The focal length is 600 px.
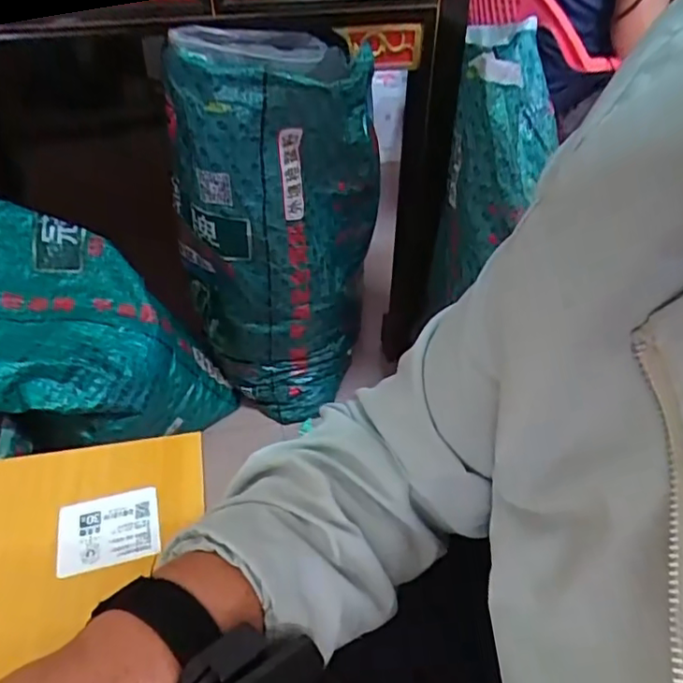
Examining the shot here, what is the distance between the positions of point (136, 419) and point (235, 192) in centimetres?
36.7

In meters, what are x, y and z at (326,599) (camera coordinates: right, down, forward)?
(-0.007, 0.115, 0.267)

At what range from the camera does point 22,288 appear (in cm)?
89.1

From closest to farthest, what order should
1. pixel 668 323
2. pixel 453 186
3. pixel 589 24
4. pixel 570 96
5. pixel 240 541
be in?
pixel 668 323, pixel 240 541, pixel 453 186, pixel 589 24, pixel 570 96

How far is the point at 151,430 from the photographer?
91.9 cm

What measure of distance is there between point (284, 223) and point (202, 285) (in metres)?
0.24

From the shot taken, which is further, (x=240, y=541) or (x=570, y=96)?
(x=570, y=96)

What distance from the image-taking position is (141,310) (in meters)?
0.91

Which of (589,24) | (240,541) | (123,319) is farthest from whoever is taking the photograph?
(589,24)

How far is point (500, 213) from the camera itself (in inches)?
28.80

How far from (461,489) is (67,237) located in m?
0.82

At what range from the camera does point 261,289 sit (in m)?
0.90

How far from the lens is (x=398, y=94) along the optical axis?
1576mm

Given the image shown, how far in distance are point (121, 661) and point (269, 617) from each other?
0.215 ft

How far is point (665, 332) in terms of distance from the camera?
187mm

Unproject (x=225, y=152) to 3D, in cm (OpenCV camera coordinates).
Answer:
(-14.0, -22.7, 72.0)

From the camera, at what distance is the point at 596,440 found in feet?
0.70

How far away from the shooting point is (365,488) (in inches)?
12.11

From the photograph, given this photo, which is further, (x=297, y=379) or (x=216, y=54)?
(x=297, y=379)

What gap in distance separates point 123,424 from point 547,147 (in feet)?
2.46

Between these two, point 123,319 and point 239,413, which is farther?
point 239,413

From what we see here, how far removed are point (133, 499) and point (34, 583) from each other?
7.7 cm

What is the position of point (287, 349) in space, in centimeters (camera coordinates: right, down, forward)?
(-8.9, 1.3, 98.7)
